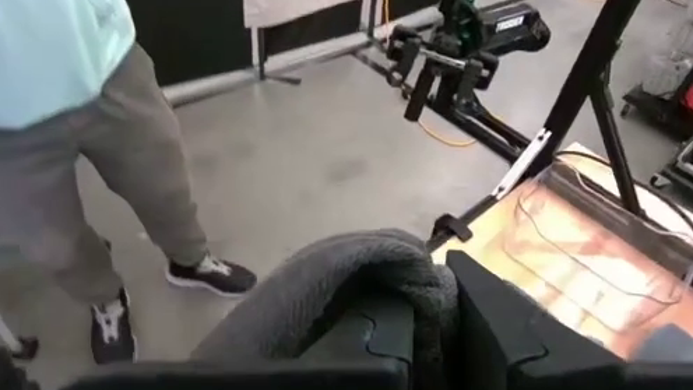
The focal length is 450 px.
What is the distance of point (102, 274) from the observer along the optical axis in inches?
48.40

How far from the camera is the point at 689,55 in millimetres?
2313

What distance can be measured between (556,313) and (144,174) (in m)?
0.89

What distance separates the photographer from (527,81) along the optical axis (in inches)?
108.03

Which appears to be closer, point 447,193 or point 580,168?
point 580,168

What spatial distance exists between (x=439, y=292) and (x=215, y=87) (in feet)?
7.90

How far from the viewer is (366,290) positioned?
8.4cm

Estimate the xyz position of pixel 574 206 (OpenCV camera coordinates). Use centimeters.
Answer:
(43.1, 2.1, 81.4)

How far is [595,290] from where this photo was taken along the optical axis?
68.8cm

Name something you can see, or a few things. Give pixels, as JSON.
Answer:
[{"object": "clear bin", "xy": [604, 238]}]

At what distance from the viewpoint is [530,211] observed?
0.80 m

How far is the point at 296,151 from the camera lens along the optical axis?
6.961ft

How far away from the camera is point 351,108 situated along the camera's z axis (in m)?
2.41

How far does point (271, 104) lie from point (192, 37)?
48.2 centimetres

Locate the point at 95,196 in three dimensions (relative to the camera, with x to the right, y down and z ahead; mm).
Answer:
(-970, 5, 1812)

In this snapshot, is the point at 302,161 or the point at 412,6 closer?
the point at 302,161

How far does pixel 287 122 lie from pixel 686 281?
1.87 m

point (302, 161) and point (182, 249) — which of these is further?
point (302, 161)
